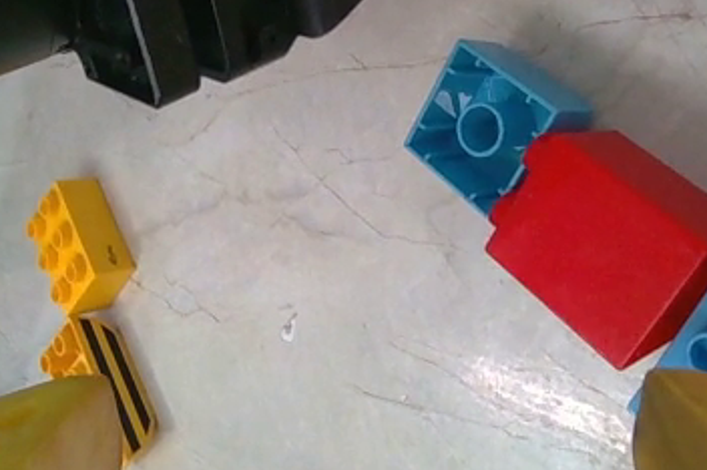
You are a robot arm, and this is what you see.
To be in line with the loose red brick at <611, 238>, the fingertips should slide 4.7 centimeters right.
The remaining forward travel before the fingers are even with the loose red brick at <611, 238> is 6.2 centimeters.
